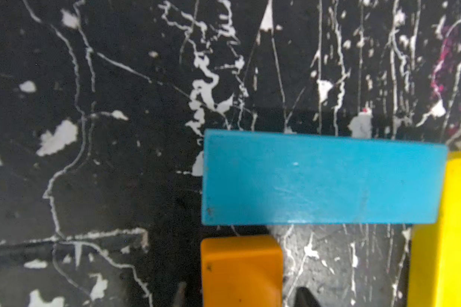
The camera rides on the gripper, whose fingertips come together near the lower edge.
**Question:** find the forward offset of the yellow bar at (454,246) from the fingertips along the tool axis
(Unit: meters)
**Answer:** 0.010 m

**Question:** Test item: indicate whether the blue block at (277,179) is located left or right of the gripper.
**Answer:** right

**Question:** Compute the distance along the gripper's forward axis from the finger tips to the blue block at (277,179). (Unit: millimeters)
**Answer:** 8 mm

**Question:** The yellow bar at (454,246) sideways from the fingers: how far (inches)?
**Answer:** right: 3.2 in

